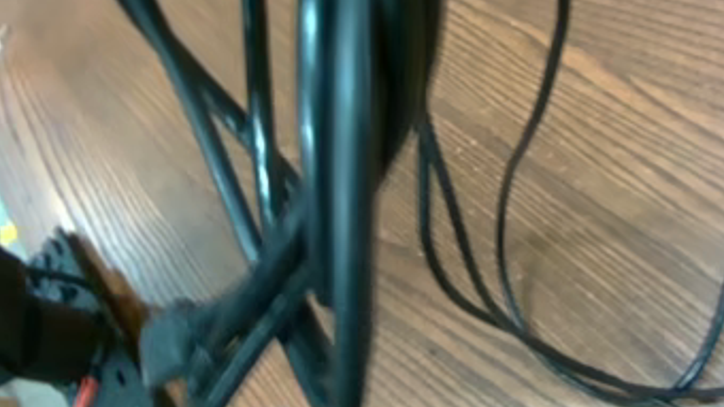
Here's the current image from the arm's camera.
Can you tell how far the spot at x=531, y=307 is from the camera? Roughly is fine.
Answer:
About 39 centimetres from the camera.
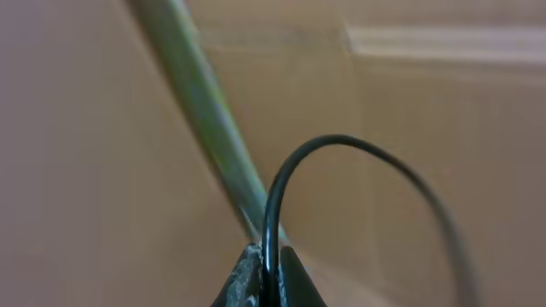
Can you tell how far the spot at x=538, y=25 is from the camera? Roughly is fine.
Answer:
About 16 centimetres from the camera.
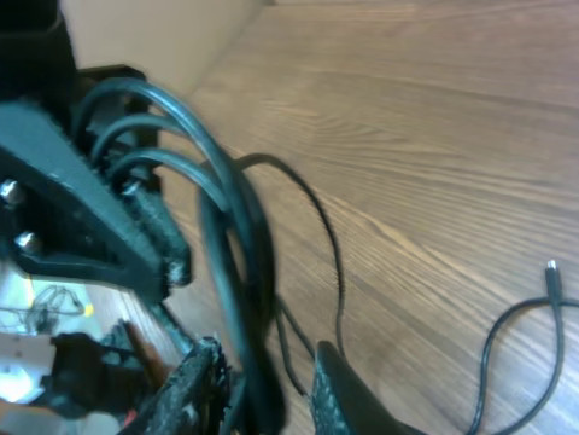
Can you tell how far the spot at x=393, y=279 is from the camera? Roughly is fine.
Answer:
About 45 centimetres from the camera.
